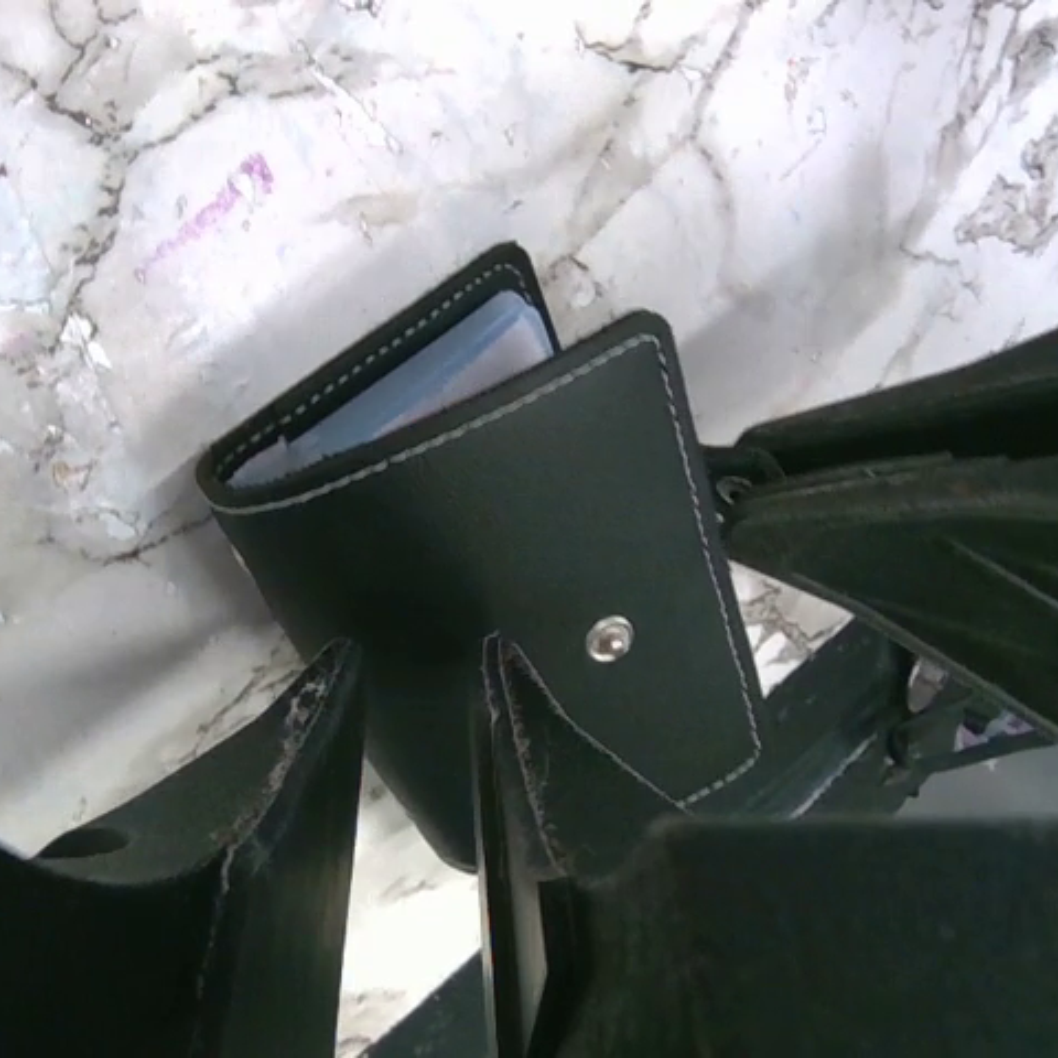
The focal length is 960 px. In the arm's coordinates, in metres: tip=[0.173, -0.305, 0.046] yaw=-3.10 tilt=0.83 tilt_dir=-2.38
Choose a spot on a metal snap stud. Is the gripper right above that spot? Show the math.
Metal snap stud: at (613, 633)
Where the gripper would land: (395, 644)
Offset right in the image ≈ 0.036 m
Offset up in the image ≈ -0.003 m
Image right, in the arm's axes = (cos(yaw), sin(yaw)) = (cos(-3.10), sin(-3.10)) = (-0.999, -0.042)
Image up, in the arm's axes = (-sin(yaw), cos(yaw)) = (0.042, -0.999)
Move = offset right * image right + offset up * image up = 0.036 * (-0.999, -0.042) + (-0.003) * (0.042, -0.999) = (-0.036, 0.001) m
Target = tip + move = (0.173, -0.305) + (-0.036, 0.001) = (0.137, -0.304) m
Length of the move = sqrt((-0.036)^2 + 0.001^2) = 0.036 m
Lined up (within 0.02 m)? 0.036 >= 0.02, so no
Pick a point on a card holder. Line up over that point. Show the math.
Card holder: at (510, 523)
Where the gripper would land: (395, 644)
Offset right in the image ≈ 0.016 m
Offset up in the image ≈ 0.020 m
Image right, in the arm's axes = (cos(yaw), sin(yaw)) = (cos(-3.10), sin(-3.10)) = (-0.999, -0.042)
Image up, in the arm's axes = (-sin(yaw), cos(yaw)) = (0.042, -0.999)
Move = offset right * image right + offset up * image up = 0.016 * (-0.999, -0.042) + 0.020 * (0.042, -0.999) = (-0.015, -0.021) m
Target = tip + move = (0.173, -0.305) + (-0.015, -0.021) = (0.158, -0.326) m
Length of the move = sqrt((-0.015)^2 + (-0.021)^2) = 0.026 m
Already lined up (within 0.02 m)? 0.026 >= 0.02, so no
